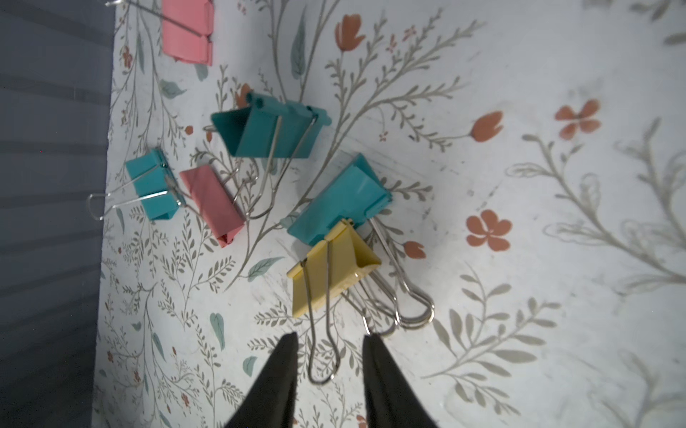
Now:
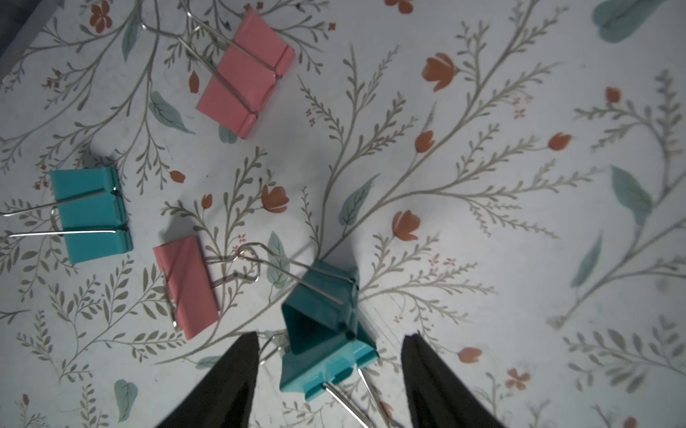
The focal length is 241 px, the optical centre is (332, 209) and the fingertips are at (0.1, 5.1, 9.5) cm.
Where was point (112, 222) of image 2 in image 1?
[166, 185]
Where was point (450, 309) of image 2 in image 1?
[436, 83]
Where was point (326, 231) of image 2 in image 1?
[288, 95]
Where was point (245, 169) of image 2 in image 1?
[220, 90]
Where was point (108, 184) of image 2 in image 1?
[157, 161]
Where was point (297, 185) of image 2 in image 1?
[254, 72]
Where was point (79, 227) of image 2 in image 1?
[148, 193]
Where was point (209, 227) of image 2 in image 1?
[217, 154]
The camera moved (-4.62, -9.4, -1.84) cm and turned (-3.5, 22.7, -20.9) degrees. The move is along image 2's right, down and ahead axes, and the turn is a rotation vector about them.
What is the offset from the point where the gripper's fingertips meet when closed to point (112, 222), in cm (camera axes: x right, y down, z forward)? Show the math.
Same point in image 1: (166, 185)
Lens distortion: small
With the camera's turn undone = (166, 185) rotated by (3.5, -22.7, 20.9) degrees = (-7, 43)
Parallax in y = 43 − 222 = -179 px
Pixels from centre = 43 − 209 = -166 px
Depth = (focal length × move down − pixels from centre × move ahead) ÷ parallax = (241 × (-9.4) − (-166) × (-1.84)) ÷ (-179) = (-2265.4 − 305.44) ÷ (-179) = -2570.84 ÷ (-179) = 14.4 cm
Right of the camera = (x − centre x) × depth ÷ focal length = (112 − 332) × 14.4 ÷ 241 = -13.1 cm
Down from the camera = (y − centre y) × depth ÷ focal length = (222 − 209) × 14.4 ÷ 241 = 0.8 cm
From the fingertips = (right, down, depth) − fingertips = (-13.1, 0.8, 14.4) − (0.1, 5.1, 9.5) = (-13.2, -4.3, 4.9) cm
Would the fingertips close on that exact spot? no
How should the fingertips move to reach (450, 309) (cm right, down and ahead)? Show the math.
Same point in image 1: (436, 83)
Lens distortion: small
With the camera's turn undone = (436, 83) rotated by (3.5, -22.7, 20.9) degrees = (374, 105)
Parallax in y = 105 − 309 = -204 px
Pixels from centre = 105 − 209 = -104 px
Depth = (focal length × move down − pixels from centre × move ahead) ÷ parallax = (241 × (-9.4) − (-104) × (-1.84)) ÷ (-204) = (-2265.4 − 191.36) ÷ (-204) = -2456.76 ÷ (-204) = 12.0 cm
Right of the camera ≈ 5.9 cm
Down from the camera ≈ 4.7 cm
From the fingertips = (right, down, depth) − fingertips = (5.9, 4.7, 12.0) − (0.1, 5.1, 9.5) = (5.8, -0.4, 2.5) cm
Would the fingertips close on that exact spot? no
